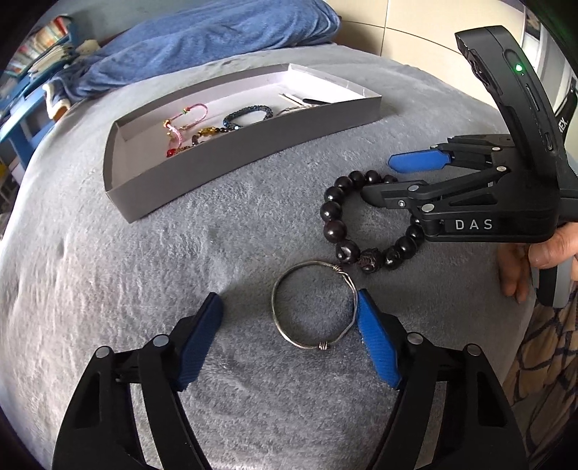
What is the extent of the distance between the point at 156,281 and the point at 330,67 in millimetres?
577

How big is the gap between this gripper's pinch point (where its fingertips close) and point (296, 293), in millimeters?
18

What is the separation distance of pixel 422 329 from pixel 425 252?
0.05 metres

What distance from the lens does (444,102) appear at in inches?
13.30

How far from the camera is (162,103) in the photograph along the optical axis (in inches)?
8.85

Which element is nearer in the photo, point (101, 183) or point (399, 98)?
point (101, 183)

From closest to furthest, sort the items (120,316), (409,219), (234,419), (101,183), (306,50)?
(234,419), (120,316), (409,219), (101,183), (306,50)

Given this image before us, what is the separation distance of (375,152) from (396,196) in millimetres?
85

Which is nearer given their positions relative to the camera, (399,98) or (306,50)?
(399,98)

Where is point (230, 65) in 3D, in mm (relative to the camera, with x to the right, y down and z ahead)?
(-158, -465, 447)

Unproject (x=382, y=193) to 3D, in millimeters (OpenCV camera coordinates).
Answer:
(63, -31, 138)

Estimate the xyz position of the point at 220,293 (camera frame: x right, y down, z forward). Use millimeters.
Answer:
(-37, 29, 114)

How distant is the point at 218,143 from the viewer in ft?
0.47

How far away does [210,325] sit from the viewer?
3.62 inches

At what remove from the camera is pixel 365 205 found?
15.0cm

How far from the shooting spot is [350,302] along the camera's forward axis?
0.11 metres

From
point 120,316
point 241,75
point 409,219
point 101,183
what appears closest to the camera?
point 120,316

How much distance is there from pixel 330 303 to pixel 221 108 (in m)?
0.27

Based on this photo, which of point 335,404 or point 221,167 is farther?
point 221,167

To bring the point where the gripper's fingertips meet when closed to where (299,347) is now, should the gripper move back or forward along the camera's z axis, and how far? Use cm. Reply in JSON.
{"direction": "back", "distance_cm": 3.3}

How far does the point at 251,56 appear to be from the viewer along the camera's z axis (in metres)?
0.53

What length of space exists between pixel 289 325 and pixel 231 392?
4.5cm

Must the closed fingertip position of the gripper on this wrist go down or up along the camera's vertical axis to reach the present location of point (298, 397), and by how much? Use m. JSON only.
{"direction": "down", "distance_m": 0.036}

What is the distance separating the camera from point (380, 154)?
0.19 m

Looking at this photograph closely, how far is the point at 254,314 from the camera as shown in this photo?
0.353 feet

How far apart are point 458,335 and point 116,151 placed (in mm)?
331

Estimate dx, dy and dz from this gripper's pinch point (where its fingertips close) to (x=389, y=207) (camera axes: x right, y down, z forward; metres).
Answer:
(0.067, -0.056, 0.006)
